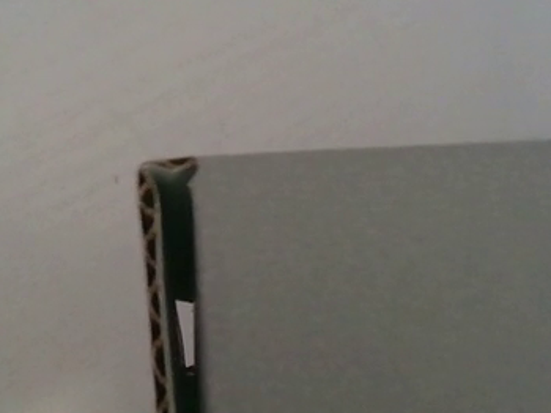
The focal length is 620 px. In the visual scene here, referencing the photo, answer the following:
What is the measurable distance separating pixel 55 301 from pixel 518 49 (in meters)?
0.149

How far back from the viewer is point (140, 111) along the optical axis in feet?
0.439

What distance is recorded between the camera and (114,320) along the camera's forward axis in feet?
0.420

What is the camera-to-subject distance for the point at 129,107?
0.133 meters

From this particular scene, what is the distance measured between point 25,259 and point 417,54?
11.5 cm

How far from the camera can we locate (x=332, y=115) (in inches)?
6.21

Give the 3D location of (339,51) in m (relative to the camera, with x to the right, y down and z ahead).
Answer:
(0.016, -0.039, 0.160)

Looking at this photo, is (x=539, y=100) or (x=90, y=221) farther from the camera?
(x=539, y=100)

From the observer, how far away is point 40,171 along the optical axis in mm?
123

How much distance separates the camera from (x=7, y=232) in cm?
11.9

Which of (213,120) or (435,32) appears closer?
(213,120)

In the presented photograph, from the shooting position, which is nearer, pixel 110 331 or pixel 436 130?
pixel 110 331

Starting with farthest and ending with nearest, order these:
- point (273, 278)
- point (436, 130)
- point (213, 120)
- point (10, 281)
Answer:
point (436, 130)
point (213, 120)
point (10, 281)
point (273, 278)

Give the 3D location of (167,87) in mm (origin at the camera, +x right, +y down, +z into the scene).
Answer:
(-24, -27, 137)

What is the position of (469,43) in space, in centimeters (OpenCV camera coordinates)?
(5.4, -4.6, 18.1)

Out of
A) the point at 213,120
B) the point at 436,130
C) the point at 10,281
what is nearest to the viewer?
the point at 10,281

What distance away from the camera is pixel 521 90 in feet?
0.622

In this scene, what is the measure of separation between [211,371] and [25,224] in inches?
3.31

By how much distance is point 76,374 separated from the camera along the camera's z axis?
12.3 cm

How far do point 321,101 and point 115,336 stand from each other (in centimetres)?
7.6

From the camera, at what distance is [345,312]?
0.176 ft

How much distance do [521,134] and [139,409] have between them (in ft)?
0.436
